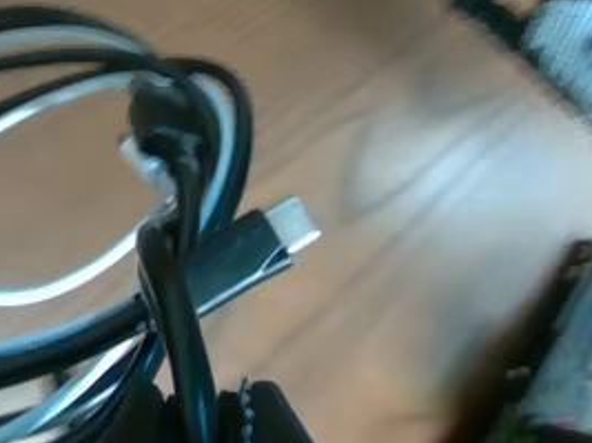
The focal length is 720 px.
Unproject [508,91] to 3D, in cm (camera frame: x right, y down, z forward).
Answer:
(14.7, -9.2, 52.1)

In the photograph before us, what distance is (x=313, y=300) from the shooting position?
375 millimetres

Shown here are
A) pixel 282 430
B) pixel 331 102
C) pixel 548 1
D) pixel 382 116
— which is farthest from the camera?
pixel 382 116

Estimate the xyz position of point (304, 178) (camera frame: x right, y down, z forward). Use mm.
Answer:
(3, -23, 370)

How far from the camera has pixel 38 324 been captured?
0.265m

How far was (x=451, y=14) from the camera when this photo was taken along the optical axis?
1.537 feet

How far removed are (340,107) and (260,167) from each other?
0.226ft

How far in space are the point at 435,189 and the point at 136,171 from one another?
21.8 cm

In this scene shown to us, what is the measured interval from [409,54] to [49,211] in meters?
0.252

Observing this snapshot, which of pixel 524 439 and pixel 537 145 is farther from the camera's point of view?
pixel 537 145

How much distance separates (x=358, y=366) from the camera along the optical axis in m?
0.400

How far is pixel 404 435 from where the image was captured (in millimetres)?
429

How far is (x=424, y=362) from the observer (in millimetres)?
444

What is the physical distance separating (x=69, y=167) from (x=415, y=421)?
0.867 ft

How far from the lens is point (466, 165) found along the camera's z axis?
18.87 inches

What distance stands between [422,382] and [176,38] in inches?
9.90

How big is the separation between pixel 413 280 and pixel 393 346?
0.136ft

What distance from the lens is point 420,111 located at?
17.45 inches

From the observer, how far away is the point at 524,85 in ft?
1.760

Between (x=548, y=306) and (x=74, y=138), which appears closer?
(x=74, y=138)

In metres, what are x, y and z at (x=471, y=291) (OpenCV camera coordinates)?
(0.110, 0.043, 0.481)

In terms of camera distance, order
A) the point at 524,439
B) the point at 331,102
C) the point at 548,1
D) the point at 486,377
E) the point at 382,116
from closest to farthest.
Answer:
the point at 548,1, the point at 331,102, the point at 382,116, the point at 524,439, the point at 486,377

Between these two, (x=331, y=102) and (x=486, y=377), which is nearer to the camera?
(x=331, y=102)
